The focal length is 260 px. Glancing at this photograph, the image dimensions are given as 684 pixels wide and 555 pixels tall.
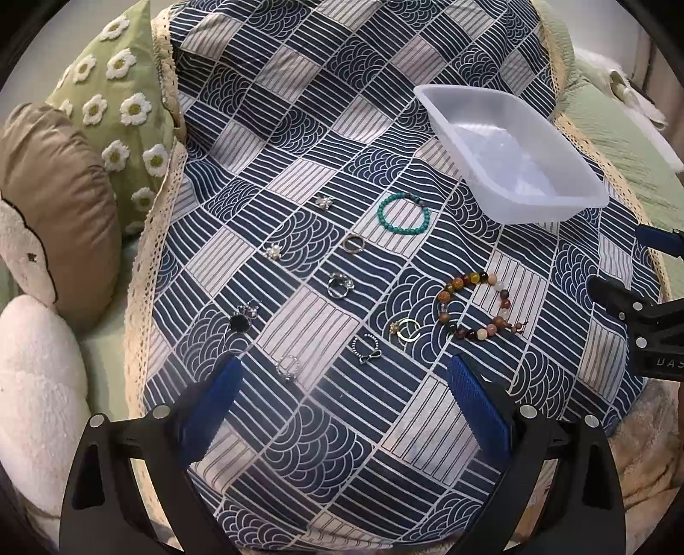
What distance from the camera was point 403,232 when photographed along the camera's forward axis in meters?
0.266

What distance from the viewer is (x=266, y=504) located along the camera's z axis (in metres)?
0.163

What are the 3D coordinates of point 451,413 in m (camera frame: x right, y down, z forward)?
(0.090, 0.106, 0.185)

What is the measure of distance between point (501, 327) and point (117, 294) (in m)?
0.484

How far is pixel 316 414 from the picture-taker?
19.9 centimetres

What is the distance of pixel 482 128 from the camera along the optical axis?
35.3 cm

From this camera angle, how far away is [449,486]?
0.155m

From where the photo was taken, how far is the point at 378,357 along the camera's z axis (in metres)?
0.215

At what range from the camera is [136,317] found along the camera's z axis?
0.248 metres

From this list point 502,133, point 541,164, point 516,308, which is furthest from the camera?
point 502,133

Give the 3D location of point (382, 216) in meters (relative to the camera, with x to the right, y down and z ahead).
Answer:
(0.044, -0.074, 0.279)

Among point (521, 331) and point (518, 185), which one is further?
point (518, 185)

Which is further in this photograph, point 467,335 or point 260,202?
point 260,202

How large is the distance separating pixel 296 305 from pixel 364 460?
0.500ft

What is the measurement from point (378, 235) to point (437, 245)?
6.2 centimetres

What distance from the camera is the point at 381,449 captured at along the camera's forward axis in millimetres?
180

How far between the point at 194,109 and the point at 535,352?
540 mm

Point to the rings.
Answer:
(340, 285)
